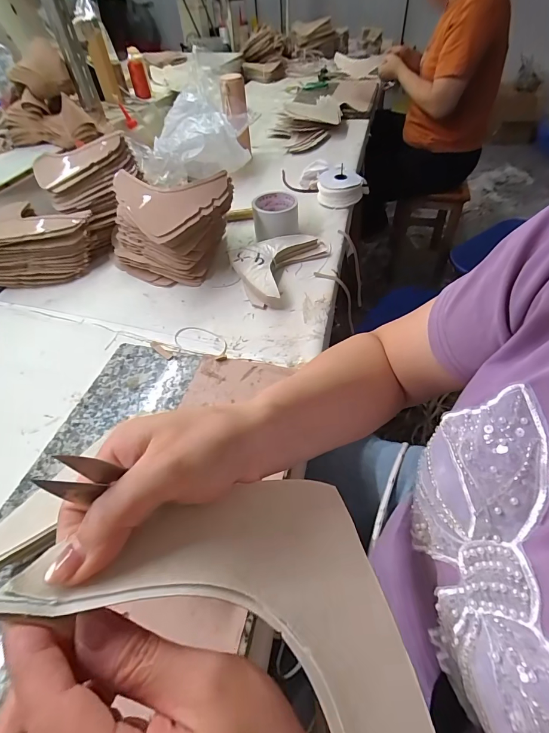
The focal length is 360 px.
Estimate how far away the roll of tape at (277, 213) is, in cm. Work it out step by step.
Opposite edges: (275, 191), (275, 238)
Actual span ≈ 9.5 cm
Apparent span = 238 − 191 = 47 px
Depth = focal length × actual span ÷ apparent span = 360 × 9.5 ÷ 47 = 72.8 cm
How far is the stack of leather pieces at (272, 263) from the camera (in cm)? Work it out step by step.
Opposite edges: (230, 255), (329, 254)
Actual span ≈ 18.4 cm
Apparent span = √((329 − 230)² + (255 − 254)²) = 99 px
Depth = focal length × actual span ÷ apparent span = 360 × 18.4 ÷ 99 = 66.9 cm
